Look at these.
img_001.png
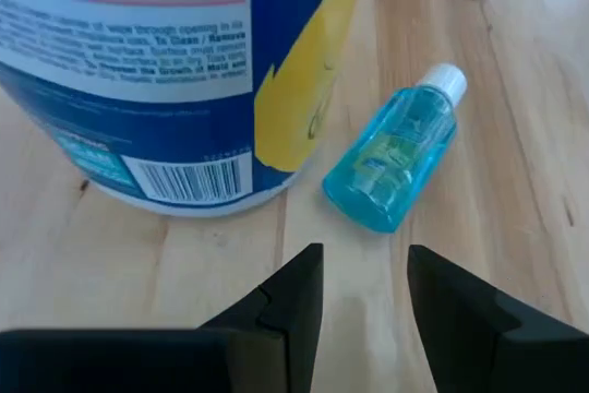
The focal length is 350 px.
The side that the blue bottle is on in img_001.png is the right.
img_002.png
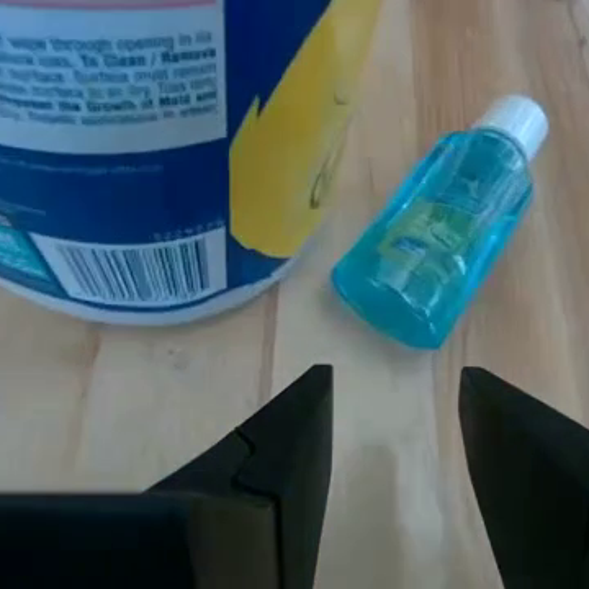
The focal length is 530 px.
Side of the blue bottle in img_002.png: right.
